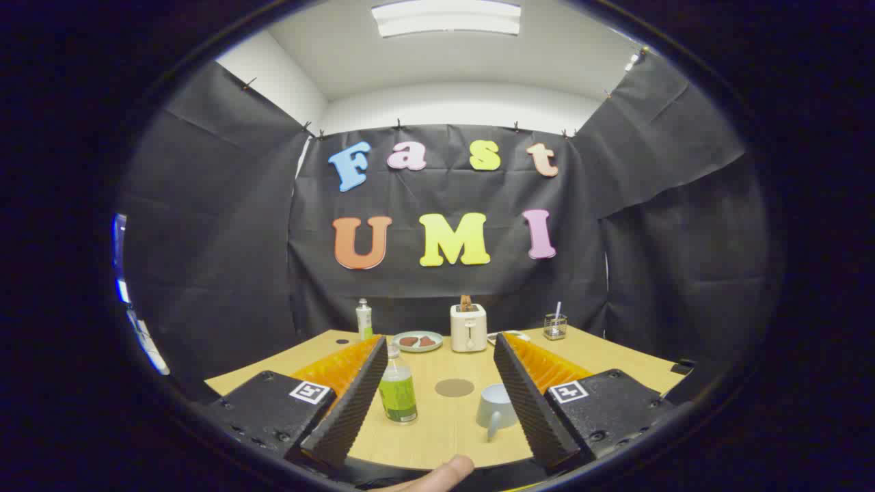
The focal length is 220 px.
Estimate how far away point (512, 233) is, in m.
1.09
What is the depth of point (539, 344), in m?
0.68
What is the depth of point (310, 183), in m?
1.02
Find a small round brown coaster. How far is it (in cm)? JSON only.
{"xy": [454, 387], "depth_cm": 42.8}
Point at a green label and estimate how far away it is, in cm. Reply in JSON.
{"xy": [398, 386], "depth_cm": 25.2}
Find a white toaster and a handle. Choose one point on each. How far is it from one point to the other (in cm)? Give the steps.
White toaster: at (468, 328), depth ≈ 68.8 cm
Handle: at (496, 408), depth ≈ 25.0 cm
Gap across the image ≈ 0.9 cm
Depth gap = 68.8 - 25.0 = 43.8 cm
Total distance = √(gap across the image² + depth gap²) = √(0.9² + 43.8²) = 43.8 cm
